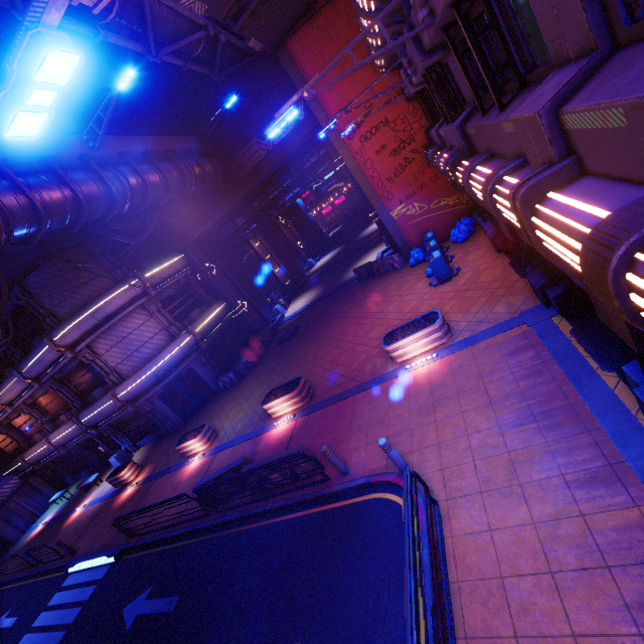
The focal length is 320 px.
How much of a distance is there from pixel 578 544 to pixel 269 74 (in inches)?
879

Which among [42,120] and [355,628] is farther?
[355,628]

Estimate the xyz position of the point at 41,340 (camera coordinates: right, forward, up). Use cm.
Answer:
(-1732, 1991, -115)

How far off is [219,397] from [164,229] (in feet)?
42.1

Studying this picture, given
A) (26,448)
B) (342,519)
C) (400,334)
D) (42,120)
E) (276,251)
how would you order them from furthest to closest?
1. (276,251)
2. (26,448)
3. (400,334)
4. (342,519)
5. (42,120)

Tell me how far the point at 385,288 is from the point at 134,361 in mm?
15997

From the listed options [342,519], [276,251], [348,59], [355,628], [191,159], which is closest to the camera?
[355,628]

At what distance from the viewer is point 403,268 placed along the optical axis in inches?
752

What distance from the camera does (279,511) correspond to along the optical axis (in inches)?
376

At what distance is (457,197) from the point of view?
17000 millimetres

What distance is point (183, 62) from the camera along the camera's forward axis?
14.1 m

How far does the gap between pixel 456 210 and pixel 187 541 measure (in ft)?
62.6

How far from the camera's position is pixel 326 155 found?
2336 cm

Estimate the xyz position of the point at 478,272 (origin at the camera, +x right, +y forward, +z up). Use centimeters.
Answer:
(633, 1303, 202)

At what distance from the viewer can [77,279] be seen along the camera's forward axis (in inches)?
734

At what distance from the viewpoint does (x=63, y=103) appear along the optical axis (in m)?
19.0

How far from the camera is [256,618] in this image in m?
7.26

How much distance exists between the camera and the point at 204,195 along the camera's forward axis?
65.5 feet

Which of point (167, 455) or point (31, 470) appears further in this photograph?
point (31, 470)

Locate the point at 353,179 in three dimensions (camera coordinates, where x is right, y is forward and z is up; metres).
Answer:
(1.92, 19.52, 8.63)

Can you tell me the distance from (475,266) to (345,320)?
23.8 ft

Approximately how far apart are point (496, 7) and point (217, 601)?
1316 cm

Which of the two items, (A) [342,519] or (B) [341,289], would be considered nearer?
(A) [342,519]
